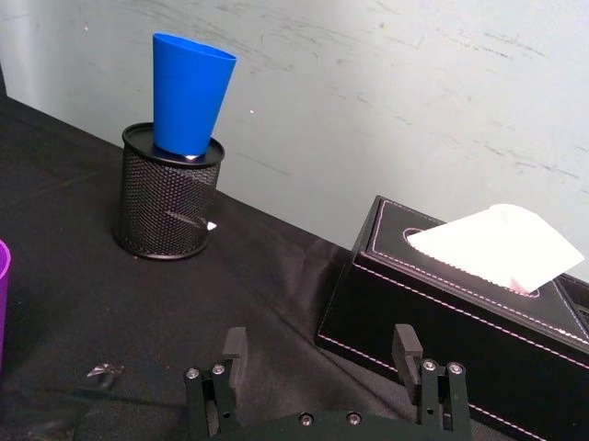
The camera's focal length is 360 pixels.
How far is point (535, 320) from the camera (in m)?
0.243
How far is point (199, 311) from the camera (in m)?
0.284
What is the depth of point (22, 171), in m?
0.377
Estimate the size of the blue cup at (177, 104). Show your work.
Actual size: about 9.4 cm
Edge pixels: (164, 149), (196, 43)
Apparent size = sqrt((196 - 164)^2 + (149 - 43)^2) = 111 px
